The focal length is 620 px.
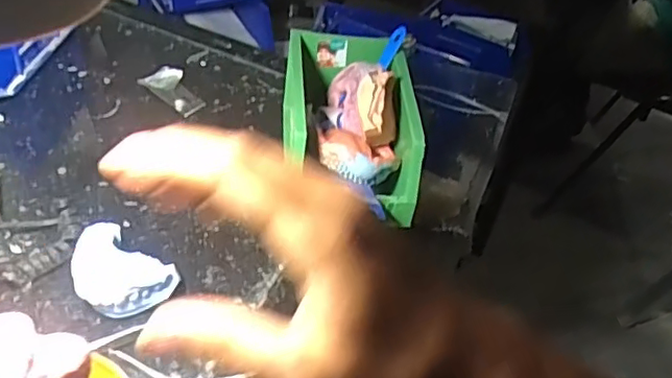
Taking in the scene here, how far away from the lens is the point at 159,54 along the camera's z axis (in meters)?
0.650

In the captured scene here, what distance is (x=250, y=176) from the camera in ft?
0.748

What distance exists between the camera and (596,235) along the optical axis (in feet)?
4.923

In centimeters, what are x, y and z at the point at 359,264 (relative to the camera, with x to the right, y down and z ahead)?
(0.9, 2.8, 22.7)

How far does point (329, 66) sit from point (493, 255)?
1.220 metres

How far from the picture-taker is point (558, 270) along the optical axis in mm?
1535

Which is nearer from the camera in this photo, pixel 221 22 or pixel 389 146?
pixel 389 146

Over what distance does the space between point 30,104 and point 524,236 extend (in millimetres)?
1313

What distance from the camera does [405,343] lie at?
23.2 cm

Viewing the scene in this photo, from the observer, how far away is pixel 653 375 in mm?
1334

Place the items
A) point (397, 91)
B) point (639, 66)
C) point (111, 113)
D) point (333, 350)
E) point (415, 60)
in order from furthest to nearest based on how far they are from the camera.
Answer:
point (639, 66), point (415, 60), point (111, 113), point (397, 91), point (333, 350)

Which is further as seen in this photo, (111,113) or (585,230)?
(585,230)

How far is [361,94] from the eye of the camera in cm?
47.5

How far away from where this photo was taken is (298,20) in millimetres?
1067

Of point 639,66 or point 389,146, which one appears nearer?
point 389,146

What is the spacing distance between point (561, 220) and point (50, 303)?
4.443 feet

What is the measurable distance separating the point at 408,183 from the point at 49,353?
0.984ft

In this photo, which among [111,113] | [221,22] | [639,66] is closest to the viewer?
[111,113]

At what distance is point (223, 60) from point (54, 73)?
16.7 centimetres

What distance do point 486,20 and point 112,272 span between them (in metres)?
0.758

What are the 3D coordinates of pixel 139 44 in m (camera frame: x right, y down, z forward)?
(-0.210, -0.155, 0.660)

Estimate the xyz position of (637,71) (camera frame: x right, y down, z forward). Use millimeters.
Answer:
(697, -272, 1429)

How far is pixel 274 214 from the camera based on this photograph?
0.228 meters
